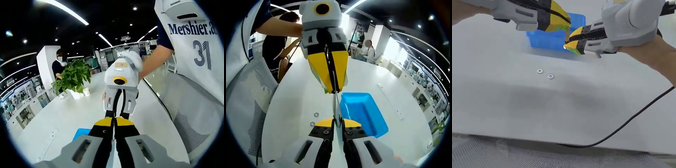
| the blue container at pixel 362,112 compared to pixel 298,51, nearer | the blue container at pixel 362,112 |
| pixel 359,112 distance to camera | 257mm |
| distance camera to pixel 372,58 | 2096mm |
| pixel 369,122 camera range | 229mm |
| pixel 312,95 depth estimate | 273mm |
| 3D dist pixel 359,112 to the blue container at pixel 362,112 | 16mm |
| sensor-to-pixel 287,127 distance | 148mm |
